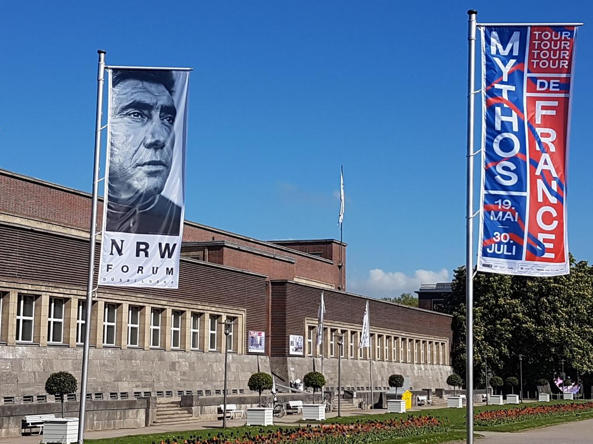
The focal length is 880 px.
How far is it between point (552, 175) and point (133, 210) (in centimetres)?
700

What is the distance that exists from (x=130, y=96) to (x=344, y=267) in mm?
60357

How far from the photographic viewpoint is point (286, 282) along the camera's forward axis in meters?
55.2

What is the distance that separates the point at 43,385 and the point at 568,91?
26359 millimetres

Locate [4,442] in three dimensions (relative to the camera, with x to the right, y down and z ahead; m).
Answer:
(-8.73, 6.61, 26.16)

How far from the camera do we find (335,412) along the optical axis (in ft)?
159

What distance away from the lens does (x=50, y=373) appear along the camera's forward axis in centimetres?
3463

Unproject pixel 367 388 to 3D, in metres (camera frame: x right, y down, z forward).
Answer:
(5.23, 12.20, 64.40)

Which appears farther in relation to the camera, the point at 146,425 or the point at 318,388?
the point at 318,388

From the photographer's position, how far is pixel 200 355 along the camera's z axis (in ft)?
151

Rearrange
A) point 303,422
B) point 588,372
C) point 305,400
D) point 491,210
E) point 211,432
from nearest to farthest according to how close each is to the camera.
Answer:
point 491,210 → point 211,432 → point 303,422 → point 305,400 → point 588,372

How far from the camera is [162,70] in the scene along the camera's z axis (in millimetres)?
15568

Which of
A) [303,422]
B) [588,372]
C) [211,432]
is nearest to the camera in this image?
[211,432]

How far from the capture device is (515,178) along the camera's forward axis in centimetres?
1344

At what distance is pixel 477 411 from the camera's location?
48111 mm

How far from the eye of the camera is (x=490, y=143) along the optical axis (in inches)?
538

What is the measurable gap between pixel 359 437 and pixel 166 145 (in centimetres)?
1555

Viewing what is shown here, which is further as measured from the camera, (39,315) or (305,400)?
(305,400)

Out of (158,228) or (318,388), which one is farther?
(318,388)

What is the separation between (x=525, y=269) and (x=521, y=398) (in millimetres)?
61187

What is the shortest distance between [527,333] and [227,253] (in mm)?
37278

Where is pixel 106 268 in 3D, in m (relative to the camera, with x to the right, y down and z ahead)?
(-3.26, 0.79, 15.00)

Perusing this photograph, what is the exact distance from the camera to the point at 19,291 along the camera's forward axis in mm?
34030
